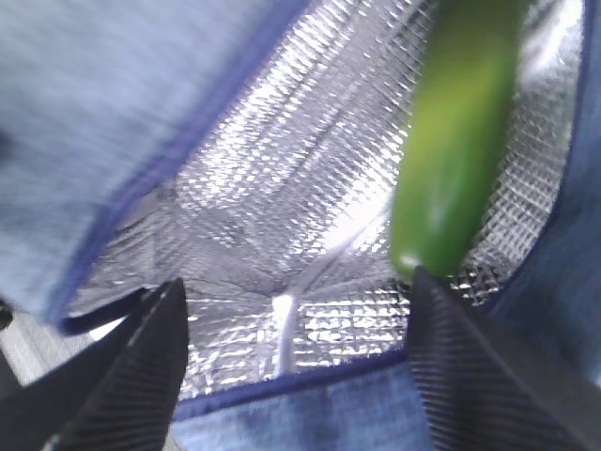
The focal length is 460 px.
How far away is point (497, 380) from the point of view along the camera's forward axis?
0.08 m

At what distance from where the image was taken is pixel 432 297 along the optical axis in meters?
0.10

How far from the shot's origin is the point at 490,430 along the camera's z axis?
0.08 m

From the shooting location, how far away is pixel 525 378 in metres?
0.07

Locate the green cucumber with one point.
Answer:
(460,141)

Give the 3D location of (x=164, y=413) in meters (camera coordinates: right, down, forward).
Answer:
(-0.030, 0.045, 0.102)

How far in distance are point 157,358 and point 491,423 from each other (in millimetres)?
64

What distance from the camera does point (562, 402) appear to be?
6.7 centimetres

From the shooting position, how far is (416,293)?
11.3 centimetres

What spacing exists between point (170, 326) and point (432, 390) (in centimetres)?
6.0

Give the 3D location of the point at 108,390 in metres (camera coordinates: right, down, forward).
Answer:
(-0.030, 0.029, 0.073)

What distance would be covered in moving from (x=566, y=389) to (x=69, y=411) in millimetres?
73

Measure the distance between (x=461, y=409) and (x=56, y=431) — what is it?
2.73 inches

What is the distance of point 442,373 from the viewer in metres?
0.10

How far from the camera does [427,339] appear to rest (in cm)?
10.6
